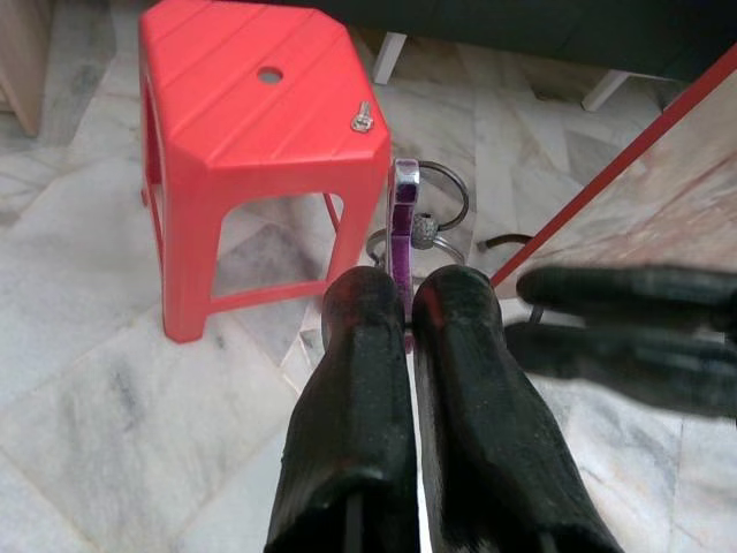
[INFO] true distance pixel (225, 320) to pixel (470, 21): 83.0 centimetres
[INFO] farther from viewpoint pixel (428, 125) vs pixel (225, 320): pixel (428, 125)
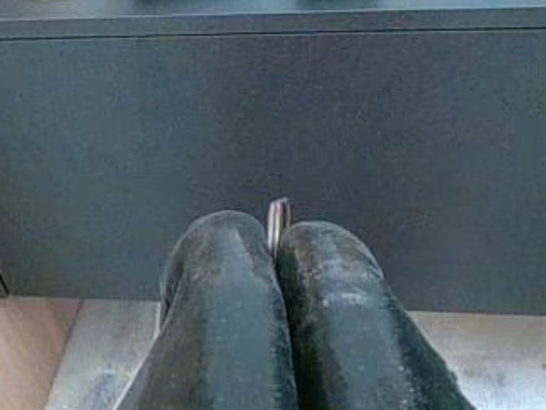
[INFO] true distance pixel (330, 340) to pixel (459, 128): 53.8 centimetres
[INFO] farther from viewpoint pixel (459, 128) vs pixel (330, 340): pixel (459, 128)
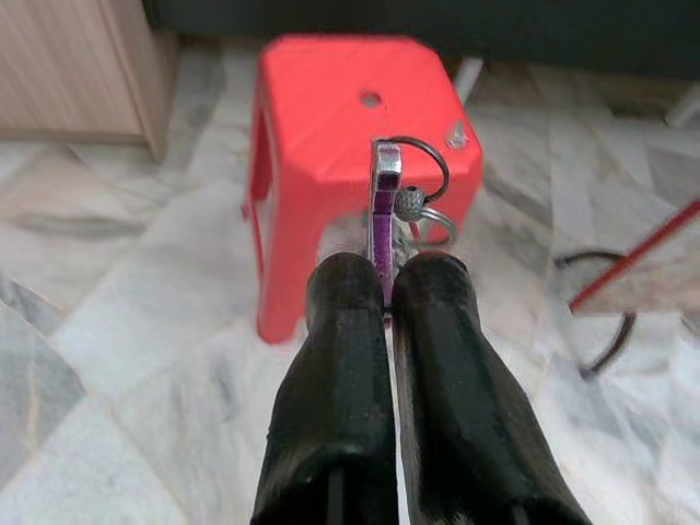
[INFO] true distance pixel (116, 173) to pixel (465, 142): 78.5 centimetres
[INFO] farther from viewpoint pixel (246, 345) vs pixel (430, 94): pixel (246, 345)
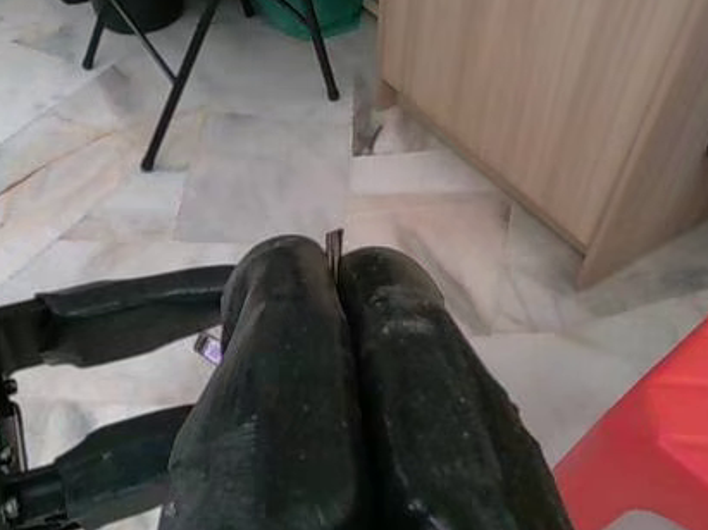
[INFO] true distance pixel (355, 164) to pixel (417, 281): 127.6 centimetres
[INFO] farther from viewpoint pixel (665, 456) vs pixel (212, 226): pixel (212, 226)
